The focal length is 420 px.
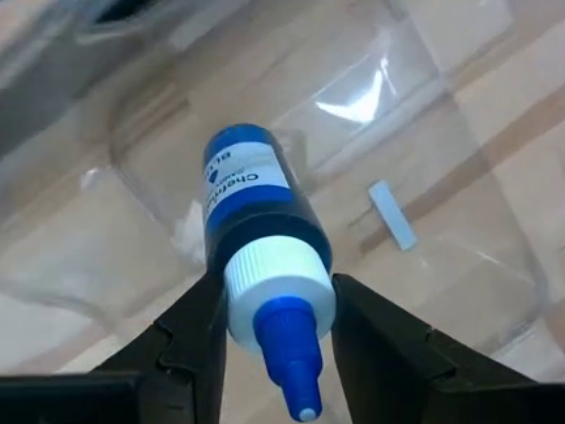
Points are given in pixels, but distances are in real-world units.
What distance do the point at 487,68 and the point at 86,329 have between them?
0.772 feet

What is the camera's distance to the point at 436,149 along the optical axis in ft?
0.710

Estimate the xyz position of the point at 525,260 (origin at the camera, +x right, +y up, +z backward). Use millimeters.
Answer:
(135, -27, -244)

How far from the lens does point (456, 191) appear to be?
0.225m

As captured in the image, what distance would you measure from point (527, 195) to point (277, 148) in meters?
0.149

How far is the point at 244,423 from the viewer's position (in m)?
0.237

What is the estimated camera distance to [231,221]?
11.2cm

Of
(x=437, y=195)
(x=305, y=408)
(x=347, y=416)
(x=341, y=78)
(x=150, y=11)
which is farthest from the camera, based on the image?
(x=347, y=416)

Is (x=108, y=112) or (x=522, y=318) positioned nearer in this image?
(x=108, y=112)

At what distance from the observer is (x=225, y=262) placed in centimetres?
10.7

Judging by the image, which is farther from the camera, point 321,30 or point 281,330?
point 321,30

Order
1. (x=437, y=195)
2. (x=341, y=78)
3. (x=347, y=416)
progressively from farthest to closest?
(x=347, y=416), (x=437, y=195), (x=341, y=78)

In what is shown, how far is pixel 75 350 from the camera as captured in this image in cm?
20.7

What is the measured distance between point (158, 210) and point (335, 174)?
87 mm

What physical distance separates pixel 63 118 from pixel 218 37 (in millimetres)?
77

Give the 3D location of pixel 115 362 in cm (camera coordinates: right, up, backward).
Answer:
(-2.5, -2.2, -6.0)

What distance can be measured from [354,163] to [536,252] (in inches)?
4.76

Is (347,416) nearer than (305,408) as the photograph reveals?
No

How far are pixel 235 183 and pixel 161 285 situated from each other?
0.102 meters

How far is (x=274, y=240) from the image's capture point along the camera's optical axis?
0.344 feet

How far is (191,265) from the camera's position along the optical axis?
0.680ft

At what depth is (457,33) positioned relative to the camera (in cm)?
20.4

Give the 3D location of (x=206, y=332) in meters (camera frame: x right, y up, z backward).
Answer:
(-0.013, -0.020, -0.071)
